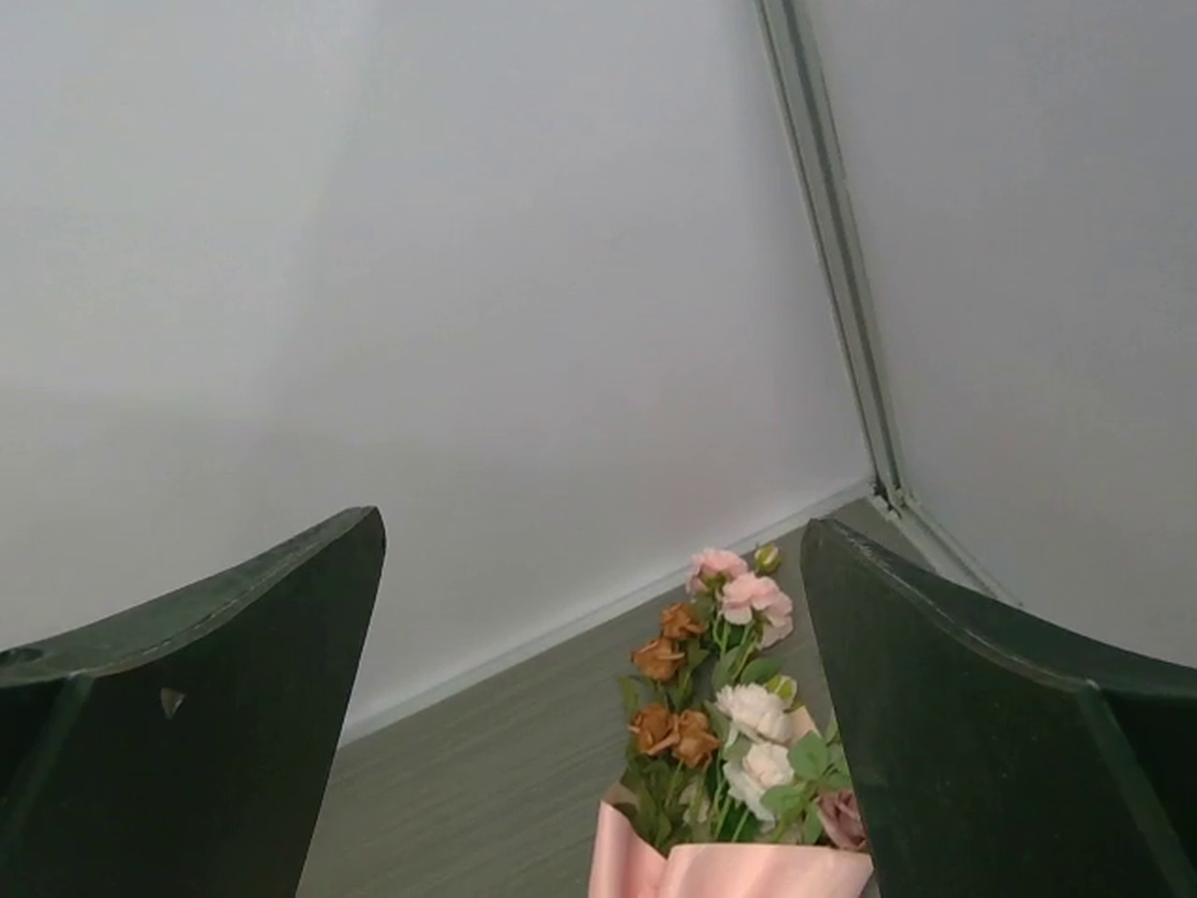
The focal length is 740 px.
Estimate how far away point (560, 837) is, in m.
0.660
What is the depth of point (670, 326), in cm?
72.1
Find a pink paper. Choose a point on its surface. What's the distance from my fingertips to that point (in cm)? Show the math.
Where the fingertips would meet: at (587, 536), depth: about 14.9 cm
Pink paper: at (625, 869), depth: about 54.4 cm
Ahead = object depth - fingertip depth = 54.4 - 14.9 = 39.5 cm
Right of the fingertips: about 2.1 cm
Down from the fingertips: about 29.7 cm
Distance = sqrt(ahead^2 + right^2 + down^2) = sqrt(39.5^2 + 2.1^2 + 29.7^2) = 49.5 cm
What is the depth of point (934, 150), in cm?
49.0
